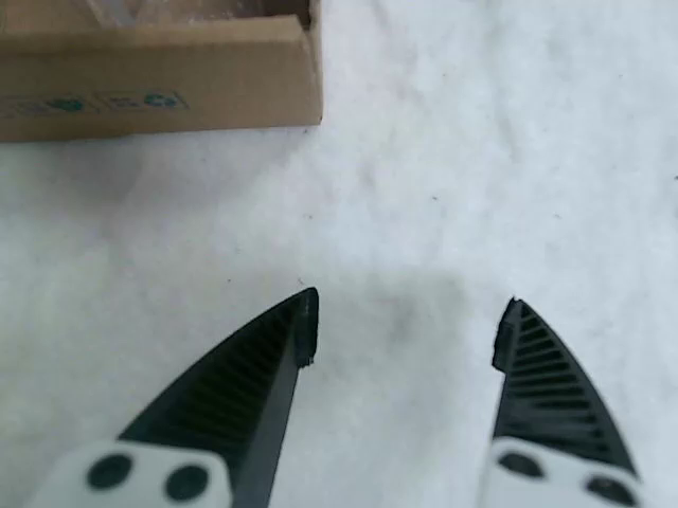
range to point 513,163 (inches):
6.8
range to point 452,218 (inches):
6.6
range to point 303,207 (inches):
6.6
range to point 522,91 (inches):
6.9
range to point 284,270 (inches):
6.5
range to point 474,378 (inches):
6.4
